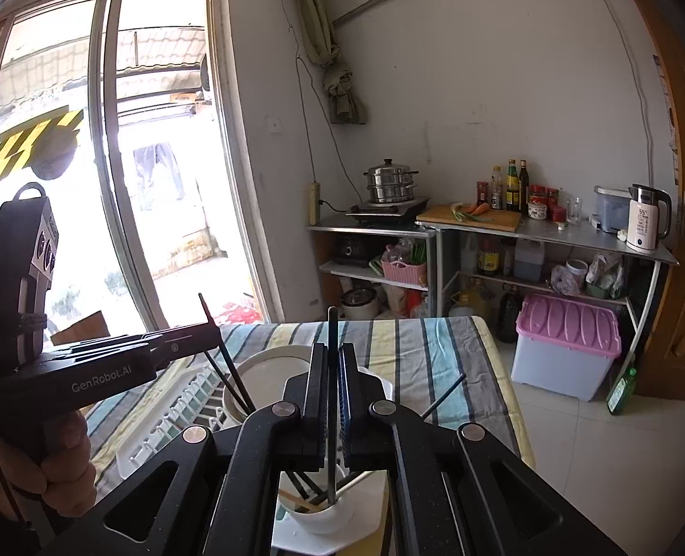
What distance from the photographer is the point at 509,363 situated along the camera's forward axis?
4.127ft

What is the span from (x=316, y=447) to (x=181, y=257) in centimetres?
355.8

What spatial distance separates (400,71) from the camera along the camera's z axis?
1322 millimetres

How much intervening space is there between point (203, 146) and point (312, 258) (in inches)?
88.58

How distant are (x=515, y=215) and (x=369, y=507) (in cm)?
127.3

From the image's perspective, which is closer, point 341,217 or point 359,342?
point 359,342

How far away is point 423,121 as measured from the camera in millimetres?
1398

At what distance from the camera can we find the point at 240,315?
2.137 meters

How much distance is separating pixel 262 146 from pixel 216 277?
2.028 meters

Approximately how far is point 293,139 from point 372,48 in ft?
2.646

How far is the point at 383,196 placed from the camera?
4.584 ft

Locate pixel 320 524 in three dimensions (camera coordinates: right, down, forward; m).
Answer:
(-0.017, 0.229, 0.190)

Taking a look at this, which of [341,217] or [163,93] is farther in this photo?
[163,93]

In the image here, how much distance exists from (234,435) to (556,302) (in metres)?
1.513

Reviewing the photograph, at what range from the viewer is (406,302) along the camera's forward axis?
1.650 meters

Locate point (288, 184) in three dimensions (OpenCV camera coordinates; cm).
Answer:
(-28.0, -49.4, 143.9)

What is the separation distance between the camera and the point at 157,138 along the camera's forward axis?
2304mm

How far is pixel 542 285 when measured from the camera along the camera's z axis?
1155mm

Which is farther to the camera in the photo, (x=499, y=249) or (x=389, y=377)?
(x=499, y=249)

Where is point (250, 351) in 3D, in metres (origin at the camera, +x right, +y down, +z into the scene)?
(-0.181, 0.147, 0.536)

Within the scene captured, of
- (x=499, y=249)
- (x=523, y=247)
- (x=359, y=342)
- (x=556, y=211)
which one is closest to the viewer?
(x=359, y=342)

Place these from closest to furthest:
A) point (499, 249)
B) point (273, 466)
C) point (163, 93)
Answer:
1. point (273, 466)
2. point (499, 249)
3. point (163, 93)

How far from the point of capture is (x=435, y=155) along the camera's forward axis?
1446mm
